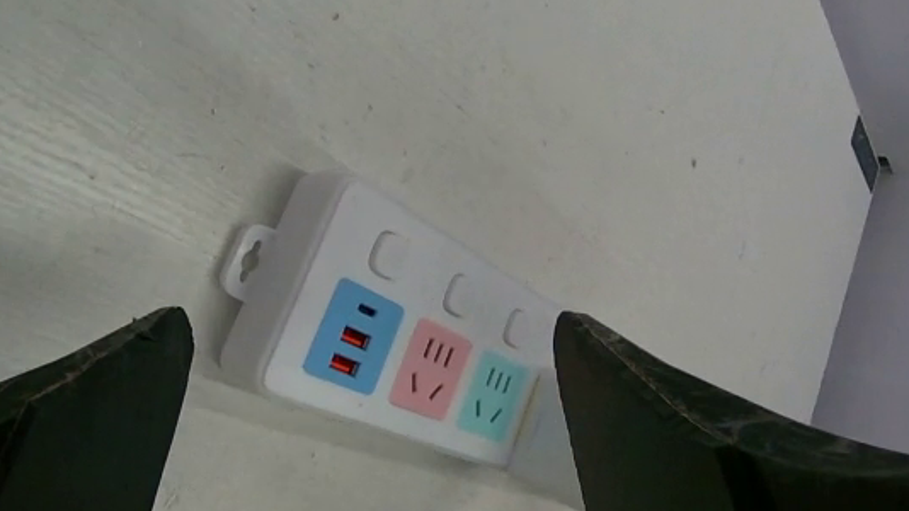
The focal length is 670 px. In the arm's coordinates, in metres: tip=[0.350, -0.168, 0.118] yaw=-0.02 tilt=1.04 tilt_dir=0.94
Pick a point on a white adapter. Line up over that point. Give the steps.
White adapter: pixel (375, 322)
Going straight down, the gripper lands at: (175, 282)
Offset right in the picture ≈ 0.058 m
Offset up in the picture ≈ -0.017 m
Picture right, in the arm's axes = (cos(yaw), sin(yaw)) = (cos(-0.02), sin(-0.02)) = (1.000, -0.020)
Picture up, in the arm's axes = (-sin(yaw), cos(yaw)) = (0.020, 1.000)
Move = offset right × picture right + offset up × picture up = 0.058 × (1.000, -0.020) + (-0.017) × (0.020, 1.000) = (0.058, -0.018) m
Target = tip + move = (0.350, -0.168) + (0.058, -0.018) = (0.408, -0.186) m
Length of the move = √(0.058² + (-0.018)²) = 0.061 m
Lined up before moving (within 0.02 m)? 0.061 ≥ 0.02, so no
